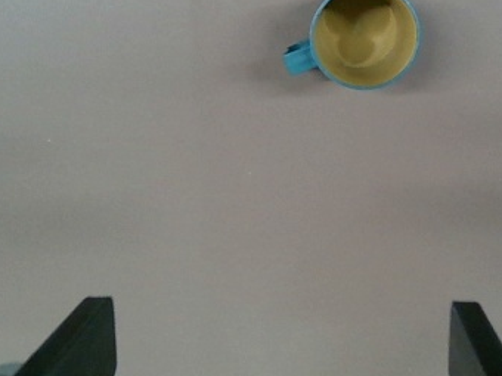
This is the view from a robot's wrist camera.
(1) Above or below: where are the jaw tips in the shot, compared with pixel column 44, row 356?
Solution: above
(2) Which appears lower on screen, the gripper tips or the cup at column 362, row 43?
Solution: the gripper tips
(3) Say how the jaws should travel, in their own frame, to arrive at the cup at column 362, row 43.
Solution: 48 millimeters to the right; 74 millimeters up; 372 millimeters forward
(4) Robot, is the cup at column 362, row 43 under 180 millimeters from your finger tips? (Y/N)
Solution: N
